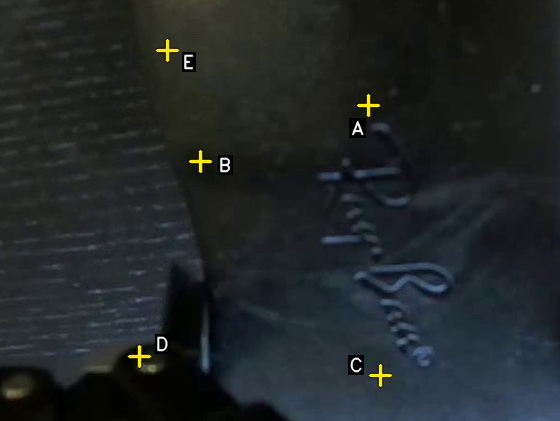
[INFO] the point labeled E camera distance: 0.14 metres.
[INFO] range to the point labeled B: 0.14 metres.
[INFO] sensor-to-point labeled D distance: 0.12 metres.
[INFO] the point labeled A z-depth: 0.14 metres.
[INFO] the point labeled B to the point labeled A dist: 0.03 metres.
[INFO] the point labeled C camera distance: 0.15 metres.
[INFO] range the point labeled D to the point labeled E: 0.05 metres.
